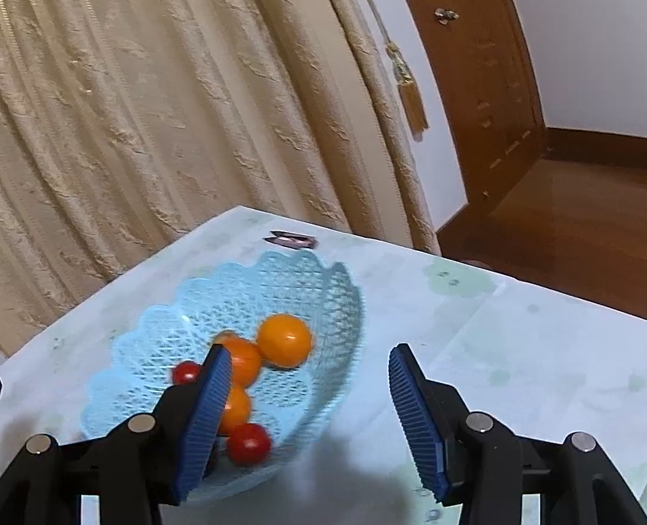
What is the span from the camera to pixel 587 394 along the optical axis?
0.149 metres

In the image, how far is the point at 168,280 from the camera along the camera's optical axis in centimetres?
48.0

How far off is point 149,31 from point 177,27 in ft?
0.266

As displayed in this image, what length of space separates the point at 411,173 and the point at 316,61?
1.358 ft

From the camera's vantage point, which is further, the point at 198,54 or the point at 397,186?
the point at 397,186

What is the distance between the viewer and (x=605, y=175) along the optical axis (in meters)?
1.557

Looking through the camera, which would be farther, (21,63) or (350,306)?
(21,63)

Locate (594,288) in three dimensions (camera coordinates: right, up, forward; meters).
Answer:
(0.991, -0.096, 1.064)

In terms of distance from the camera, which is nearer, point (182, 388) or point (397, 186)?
point (182, 388)

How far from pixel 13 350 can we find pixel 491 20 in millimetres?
2275

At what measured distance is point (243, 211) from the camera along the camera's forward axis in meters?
0.597

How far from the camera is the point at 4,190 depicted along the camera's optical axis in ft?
1.615

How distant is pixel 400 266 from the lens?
0.314 m

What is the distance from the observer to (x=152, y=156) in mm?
661

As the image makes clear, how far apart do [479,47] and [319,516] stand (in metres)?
1.835

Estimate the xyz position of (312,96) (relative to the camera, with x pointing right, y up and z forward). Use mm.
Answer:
(-25, 419, 859)

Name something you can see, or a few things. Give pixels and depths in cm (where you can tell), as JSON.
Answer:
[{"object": "gold tassel tie-back", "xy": [409, 100]}, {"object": "brown wooden door", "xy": [465, 19], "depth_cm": 130.6}, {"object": "lacy light-blue plastic fruit basket", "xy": [304, 281], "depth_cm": 27.9}]

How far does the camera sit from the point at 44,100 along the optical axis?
564 millimetres
